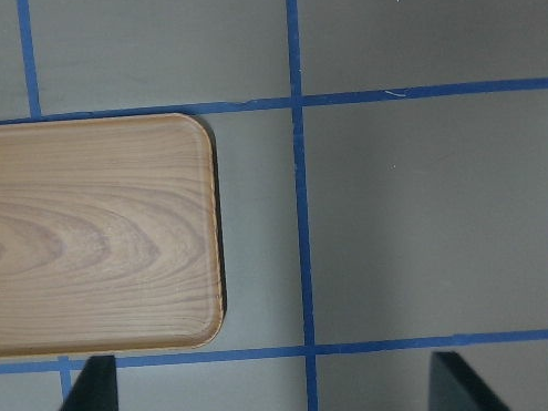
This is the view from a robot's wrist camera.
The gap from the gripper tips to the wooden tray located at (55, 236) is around 38 centimetres.
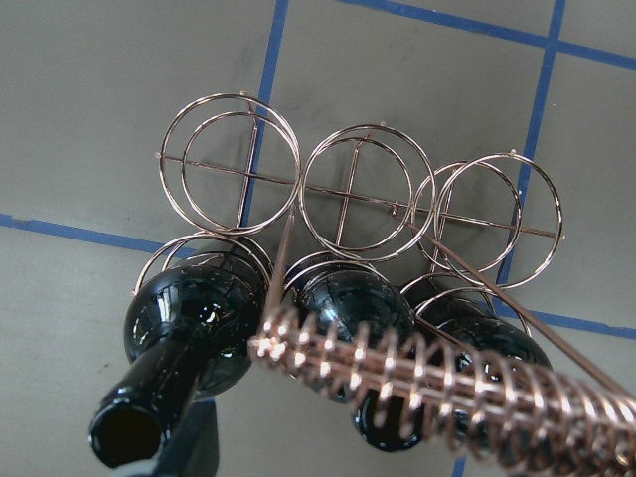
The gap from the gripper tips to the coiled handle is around 8 centimetres.
